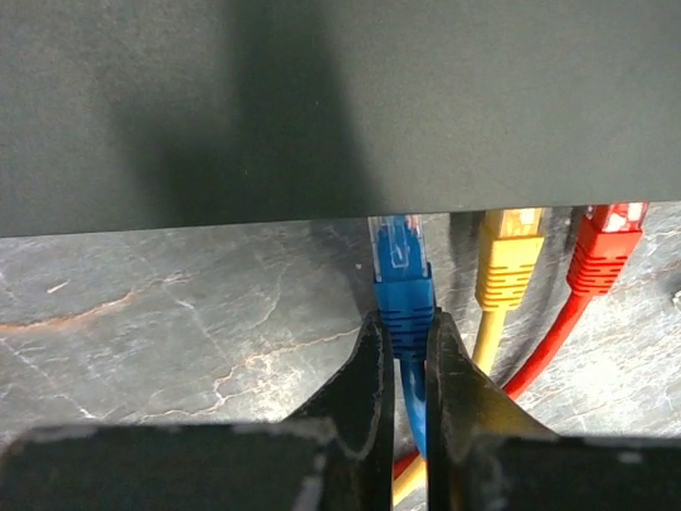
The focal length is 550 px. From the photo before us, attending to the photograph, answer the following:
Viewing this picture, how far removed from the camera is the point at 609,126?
100 millimetres

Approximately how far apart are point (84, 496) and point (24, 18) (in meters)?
0.08

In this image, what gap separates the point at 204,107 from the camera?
3.74 inches

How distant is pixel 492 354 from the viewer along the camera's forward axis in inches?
5.53

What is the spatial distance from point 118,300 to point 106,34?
0.07 metres

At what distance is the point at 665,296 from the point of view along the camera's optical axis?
0.530 feet

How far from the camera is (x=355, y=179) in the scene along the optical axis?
104 mm

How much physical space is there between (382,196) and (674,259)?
0.349 ft

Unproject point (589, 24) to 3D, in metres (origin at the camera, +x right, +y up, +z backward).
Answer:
(0.044, 0.041, -0.091)

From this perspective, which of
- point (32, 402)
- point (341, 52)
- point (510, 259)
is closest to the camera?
point (341, 52)

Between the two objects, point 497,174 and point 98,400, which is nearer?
point 497,174

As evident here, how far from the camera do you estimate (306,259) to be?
13.8 centimetres

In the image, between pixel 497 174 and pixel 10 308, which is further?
pixel 10 308

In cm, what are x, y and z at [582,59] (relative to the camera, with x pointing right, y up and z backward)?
(4.4, 3.6, -9.4)

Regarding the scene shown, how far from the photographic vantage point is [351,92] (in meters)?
0.10

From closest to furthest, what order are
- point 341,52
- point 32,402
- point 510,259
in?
point 341,52
point 510,259
point 32,402

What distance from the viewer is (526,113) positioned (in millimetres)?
99

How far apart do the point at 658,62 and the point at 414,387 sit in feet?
0.25

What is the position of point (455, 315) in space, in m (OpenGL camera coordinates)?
(0.033, -0.017, -0.154)

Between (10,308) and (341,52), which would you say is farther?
(10,308)

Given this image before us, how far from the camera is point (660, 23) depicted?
0.09 meters

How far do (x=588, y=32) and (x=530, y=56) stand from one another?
1.1cm
